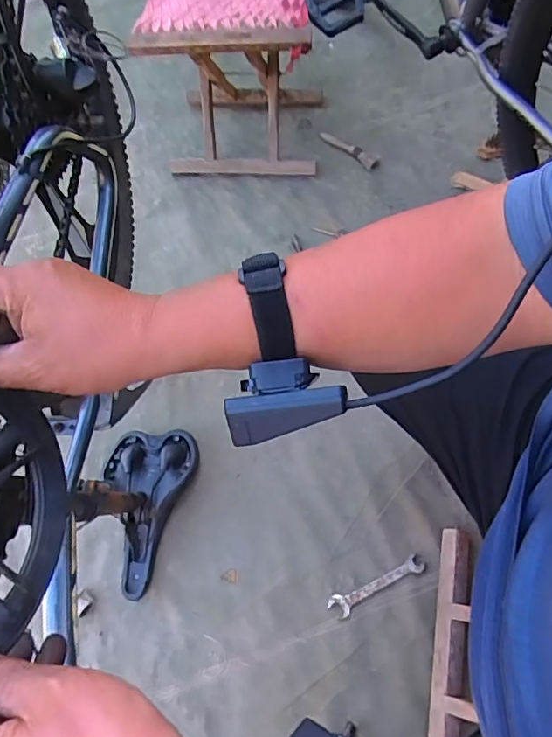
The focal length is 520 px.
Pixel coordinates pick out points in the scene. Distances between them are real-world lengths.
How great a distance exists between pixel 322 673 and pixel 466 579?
0.773 ft

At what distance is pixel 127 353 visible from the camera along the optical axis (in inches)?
11.54

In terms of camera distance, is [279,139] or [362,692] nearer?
[362,692]

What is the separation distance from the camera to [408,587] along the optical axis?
74.6cm

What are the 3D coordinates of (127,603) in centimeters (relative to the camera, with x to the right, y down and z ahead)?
(-21.8, 34.4, 78.2)

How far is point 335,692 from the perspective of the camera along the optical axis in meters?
0.708

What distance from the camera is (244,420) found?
301mm

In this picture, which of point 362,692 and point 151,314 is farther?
point 362,692

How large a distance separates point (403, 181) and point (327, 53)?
0.548 m

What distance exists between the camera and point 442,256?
0.896ft

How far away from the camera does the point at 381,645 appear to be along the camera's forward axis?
28.57 inches

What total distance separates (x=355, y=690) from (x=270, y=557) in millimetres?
206

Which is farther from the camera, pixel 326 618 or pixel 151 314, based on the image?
pixel 326 618

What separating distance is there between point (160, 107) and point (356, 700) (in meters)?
1.197

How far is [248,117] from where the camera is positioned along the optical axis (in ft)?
4.028

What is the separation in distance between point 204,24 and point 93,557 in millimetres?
905

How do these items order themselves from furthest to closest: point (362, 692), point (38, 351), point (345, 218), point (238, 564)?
point (345, 218) > point (238, 564) > point (362, 692) > point (38, 351)

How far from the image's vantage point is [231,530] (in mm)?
819

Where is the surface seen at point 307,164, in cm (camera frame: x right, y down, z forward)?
(6.6, -43.0, 108.5)

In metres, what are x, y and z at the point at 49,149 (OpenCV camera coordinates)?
(-0.183, -0.178, 0.422)

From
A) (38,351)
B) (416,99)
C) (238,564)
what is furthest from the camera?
(416,99)

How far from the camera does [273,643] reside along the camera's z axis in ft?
2.443

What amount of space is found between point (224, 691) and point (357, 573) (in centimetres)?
24.1
